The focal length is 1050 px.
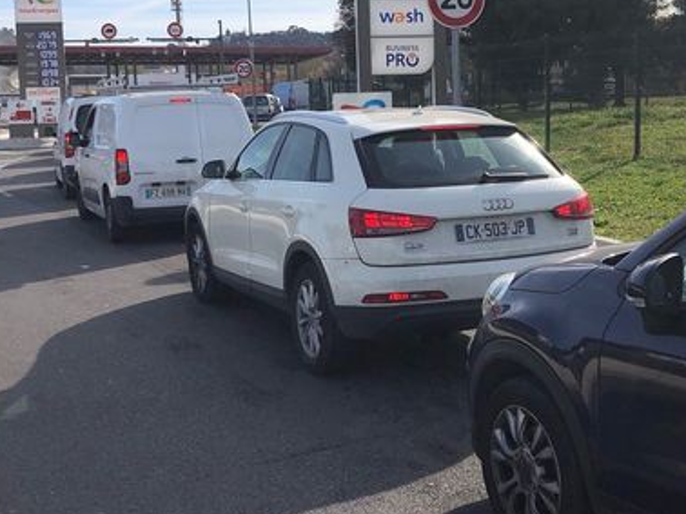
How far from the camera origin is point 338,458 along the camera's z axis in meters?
5.39

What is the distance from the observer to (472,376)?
4464mm

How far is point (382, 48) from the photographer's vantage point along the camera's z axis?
1711 centimetres

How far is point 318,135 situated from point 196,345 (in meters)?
1.93

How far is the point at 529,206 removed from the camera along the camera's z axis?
634 centimetres

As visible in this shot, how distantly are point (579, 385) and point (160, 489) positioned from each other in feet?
7.53

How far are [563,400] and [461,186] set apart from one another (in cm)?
267

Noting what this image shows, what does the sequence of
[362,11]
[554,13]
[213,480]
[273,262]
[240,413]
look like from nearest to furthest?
[213,480], [240,413], [273,262], [362,11], [554,13]

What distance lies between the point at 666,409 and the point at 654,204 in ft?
31.7

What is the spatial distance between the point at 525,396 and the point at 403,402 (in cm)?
226

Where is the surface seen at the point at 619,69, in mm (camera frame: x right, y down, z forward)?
(4724, -3190, 17697)

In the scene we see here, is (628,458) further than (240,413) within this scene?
No

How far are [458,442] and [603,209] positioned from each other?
7.53 metres

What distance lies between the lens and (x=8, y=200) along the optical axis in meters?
20.1

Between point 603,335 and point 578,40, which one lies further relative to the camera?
point 578,40

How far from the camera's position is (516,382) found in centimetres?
414

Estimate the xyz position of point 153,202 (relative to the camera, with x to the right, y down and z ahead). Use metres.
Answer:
(-2.31, -0.67, 13.04)

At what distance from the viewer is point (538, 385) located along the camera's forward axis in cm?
401

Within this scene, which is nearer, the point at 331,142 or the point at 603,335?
the point at 603,335

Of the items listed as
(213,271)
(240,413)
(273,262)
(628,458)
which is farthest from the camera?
(213,271)

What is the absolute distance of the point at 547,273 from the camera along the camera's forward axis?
13.7ft

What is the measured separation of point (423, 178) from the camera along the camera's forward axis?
21.0 feet

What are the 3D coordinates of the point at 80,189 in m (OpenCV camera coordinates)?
(-3.90, -1.01, 15.95)
